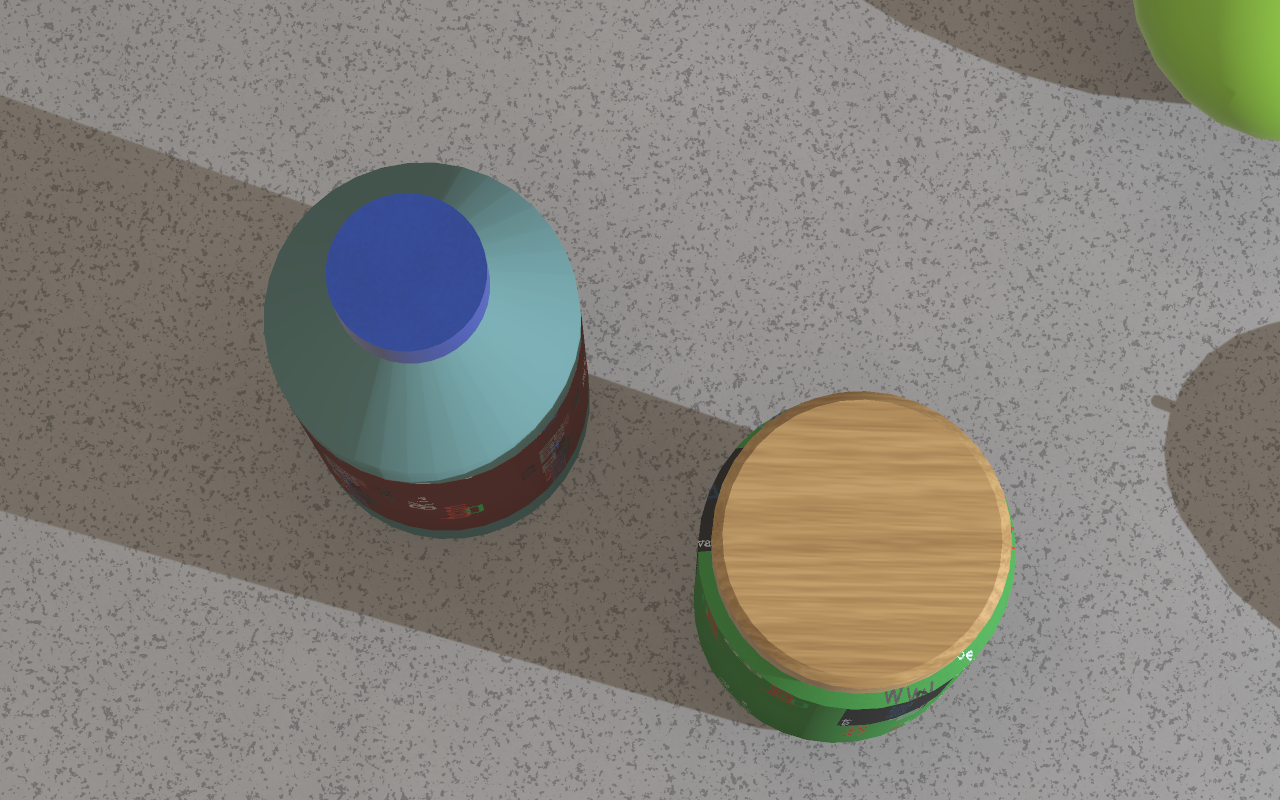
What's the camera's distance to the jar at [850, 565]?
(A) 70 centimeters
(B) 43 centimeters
A

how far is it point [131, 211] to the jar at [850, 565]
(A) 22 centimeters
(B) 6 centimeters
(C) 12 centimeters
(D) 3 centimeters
A

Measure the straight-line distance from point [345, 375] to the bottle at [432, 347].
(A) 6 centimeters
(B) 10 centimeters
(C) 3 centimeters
C

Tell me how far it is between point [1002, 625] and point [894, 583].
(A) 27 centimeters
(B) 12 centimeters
B

